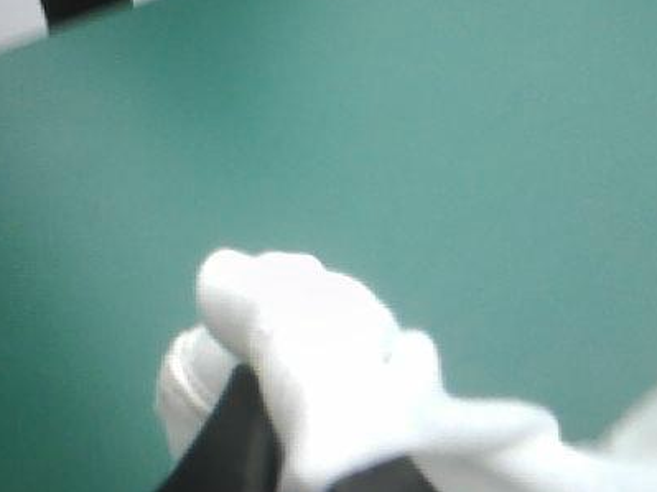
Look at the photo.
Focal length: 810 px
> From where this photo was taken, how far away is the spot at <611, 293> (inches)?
21.5
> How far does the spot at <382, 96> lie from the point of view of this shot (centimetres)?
62.2
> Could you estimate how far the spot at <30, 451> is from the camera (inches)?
18.9
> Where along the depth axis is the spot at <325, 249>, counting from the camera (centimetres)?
55.4
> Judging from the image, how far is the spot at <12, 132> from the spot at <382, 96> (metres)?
0.280
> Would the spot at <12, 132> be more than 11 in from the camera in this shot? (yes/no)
yes
